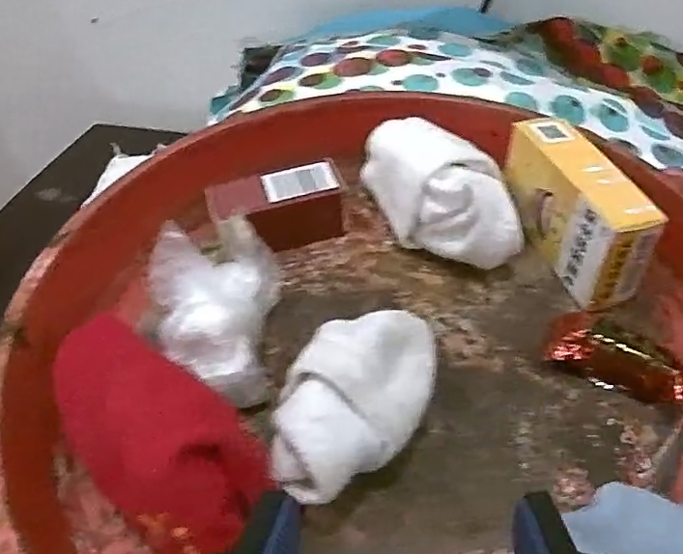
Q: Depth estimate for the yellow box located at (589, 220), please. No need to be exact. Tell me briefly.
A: 24 centimetres, roughly.
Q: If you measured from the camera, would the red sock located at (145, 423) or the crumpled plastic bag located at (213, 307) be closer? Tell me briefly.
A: The red sock sits closer.
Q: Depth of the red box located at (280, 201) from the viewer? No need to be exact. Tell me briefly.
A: Somewhere near 28 centimetres.
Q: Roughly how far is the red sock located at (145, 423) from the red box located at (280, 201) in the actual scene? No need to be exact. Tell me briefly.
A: ~14 centimetres
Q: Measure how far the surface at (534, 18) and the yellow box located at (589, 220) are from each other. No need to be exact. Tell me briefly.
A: My estimate is 28 centimetres.
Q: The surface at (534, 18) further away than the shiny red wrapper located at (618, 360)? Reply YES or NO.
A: YES
